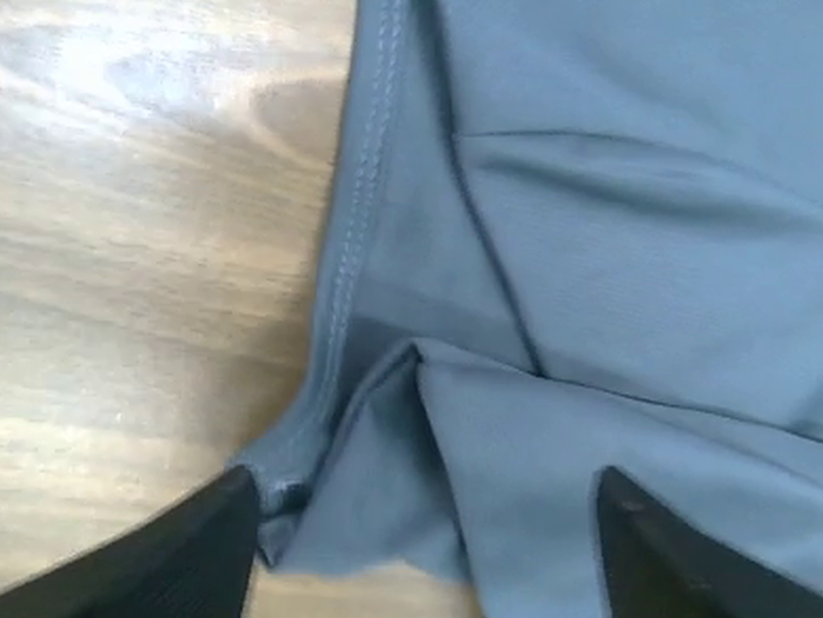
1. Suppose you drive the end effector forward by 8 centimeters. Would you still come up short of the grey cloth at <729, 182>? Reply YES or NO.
YES
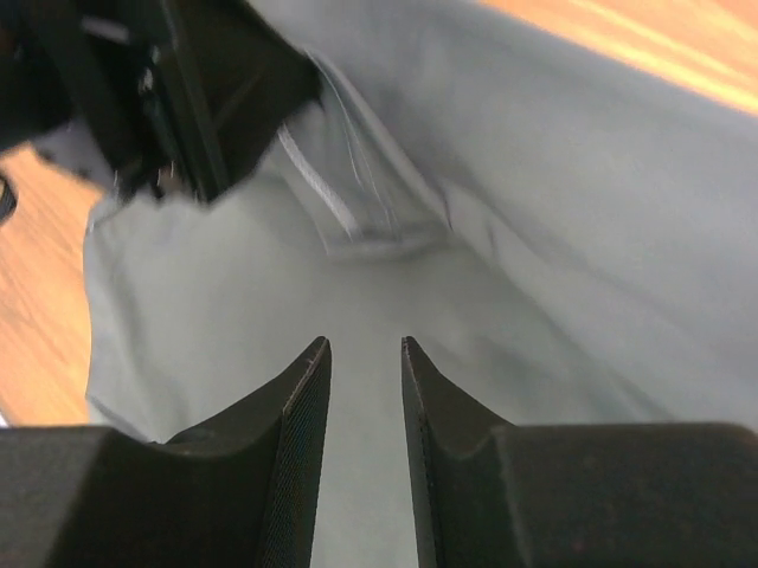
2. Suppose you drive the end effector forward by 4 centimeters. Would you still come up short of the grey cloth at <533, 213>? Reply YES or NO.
YES
